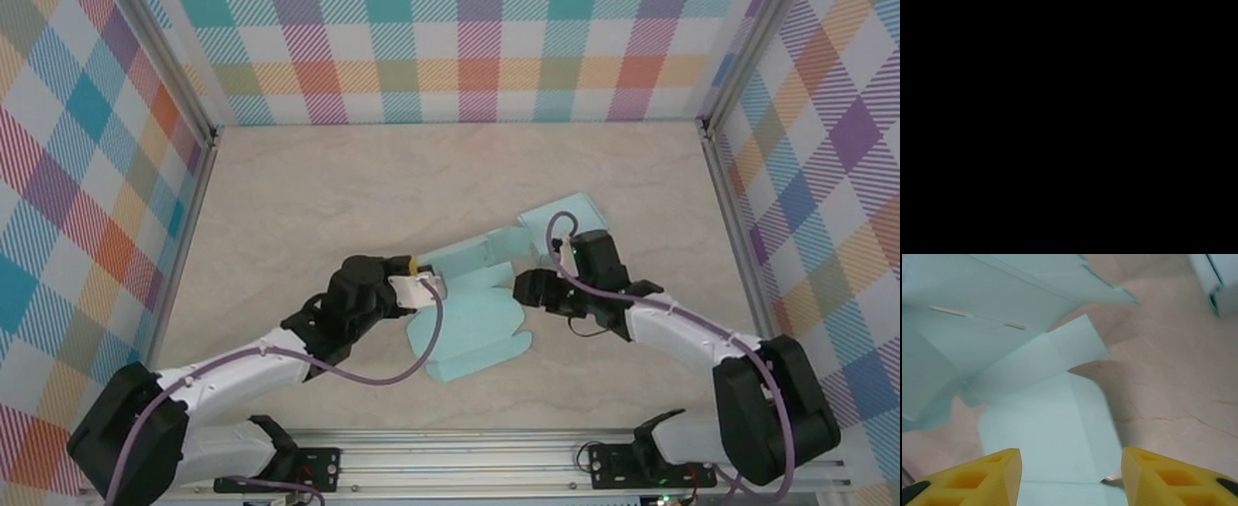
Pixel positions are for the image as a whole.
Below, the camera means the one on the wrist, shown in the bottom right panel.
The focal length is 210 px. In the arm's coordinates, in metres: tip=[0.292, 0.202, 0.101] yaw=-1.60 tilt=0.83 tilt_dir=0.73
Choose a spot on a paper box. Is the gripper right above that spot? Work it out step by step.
Paper box: pixel (1049, 422)
Where the gripper would land: (1138, 433)
Error right in the picture ≈ -0.094 m
Error up in the picture ≈ 0.005 m
Picture right, in the arm's axes = (cos(yaw), sin(yaw)) = (cos(-1.60), sin(-1.60)) = (-0.029, -1.000)
Picture up, in the arm's axes = (-sin(yaw), cos(yaw)) = (1.000, -0.029)
Move = error right · picture right + error up · picture up = -0.094 · (-0.029, -1.000) + 0.005 · (1.000, -0.029) = (0.008, 0.094) m
New position = tip + move = (0.292, 0.202) + (0.008, 0.094) = (0.300, 0.296) m
Length of the move = √(0.008² + 0.094²) = 0.094 m
Lined up (within 0.02 m)? 0.094 ≥ 0.02, so no
